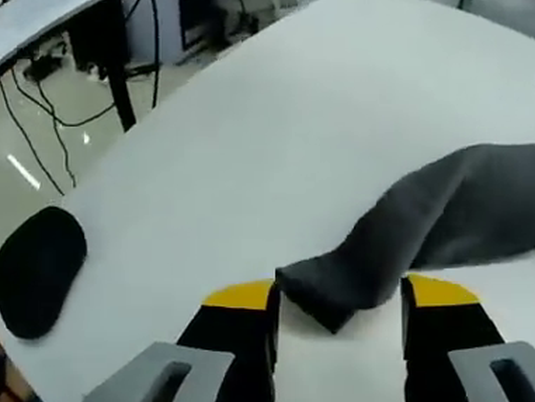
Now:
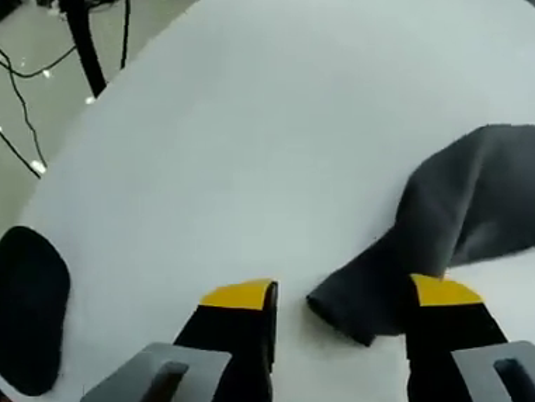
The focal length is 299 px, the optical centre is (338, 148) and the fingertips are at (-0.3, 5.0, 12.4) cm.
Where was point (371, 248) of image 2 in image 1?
[342, 243]
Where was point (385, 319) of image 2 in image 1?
[360, 307]
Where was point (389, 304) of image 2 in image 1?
[364, 292]
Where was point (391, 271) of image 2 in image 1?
[364, 266]
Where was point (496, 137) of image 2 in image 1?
[490, 154]
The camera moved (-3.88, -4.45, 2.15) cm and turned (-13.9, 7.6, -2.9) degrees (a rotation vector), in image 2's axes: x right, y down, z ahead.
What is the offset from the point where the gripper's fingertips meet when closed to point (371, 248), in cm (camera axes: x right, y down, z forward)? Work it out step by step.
Match in image 1: (342, 243)
Lens distortion: small
Corrected for the turn = (342, 243) rotated by (13.9, -7.6, 2.9) degrees = (300, 167)
Shift in y = 167 − 248 = -81 px
Pixels from centre = 167 − 148 = 19 px
Depth = (focal length × move down − pixels from centre × move ahead) ÷ shift = (299 × (-4.45) − 19 × 2.15) ÷ (-81) = (-1330.55 − 40.85) ÷ (-81) = -1371.4 ÷ (-81) = 16.9 cm
Right of the camera ≈ 1.9 cm
Down from the camera ≈ 5.9 cm
From the fingertips = (right, down, depth) − fingertips = (1.9, 5.9, 16.9) − (-0.3, 5.0, 12.4) = (2.2, 0.9, 4.5) cm
If I closed now, would that point be between the fingertips? no
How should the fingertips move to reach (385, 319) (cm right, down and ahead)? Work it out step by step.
Match in image 1: (360, 307)
Lens distortion: too large to triangulate
Depth ≈ 13.9 cm
Right of the camera ≈ 2.5 cm
Down from the camera ≈ 9.1 cm
From the fingertips = (right, down, depth) − fingertips = (2.5, 9.1, 13.9) − (-0.3, 5.0, 12.4) = (2.8, 4.1, 1.5) cm
If I closed now, would that point be between the fingertips? no
